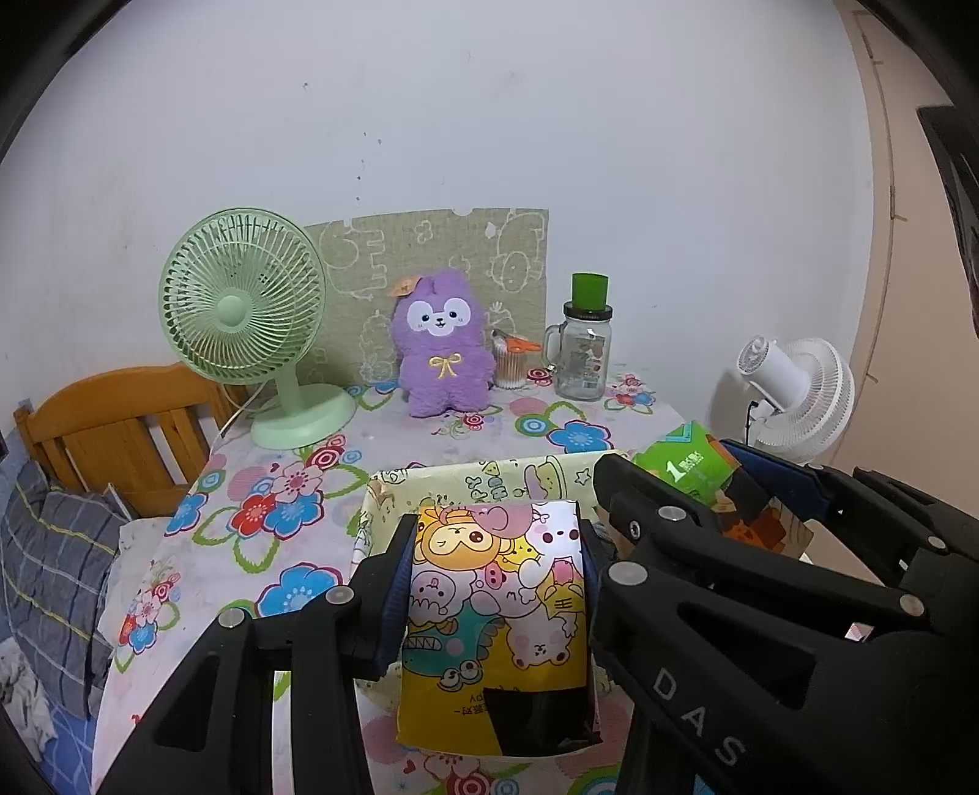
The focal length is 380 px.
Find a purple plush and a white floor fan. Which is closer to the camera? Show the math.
Purple plush: pixel (436, 324), depth ≈ 50.6 cm
White floor fan: pixel (803, 379), depth ≈ 56.7 cm
Comparison: 50.6 < 56.7
Closer to the camera: purple plush
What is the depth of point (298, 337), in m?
0.388
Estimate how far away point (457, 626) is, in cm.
8.3
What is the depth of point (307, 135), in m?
0.394
